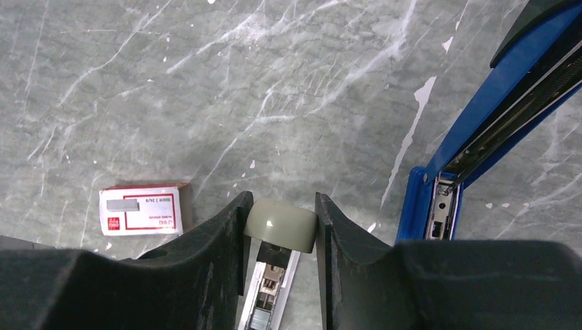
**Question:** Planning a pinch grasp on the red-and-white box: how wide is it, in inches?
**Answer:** approximately 1.6 inches

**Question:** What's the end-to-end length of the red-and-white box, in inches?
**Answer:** approximately 2.8 inches

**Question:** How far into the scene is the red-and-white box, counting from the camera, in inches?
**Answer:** approximately 9.0 inches

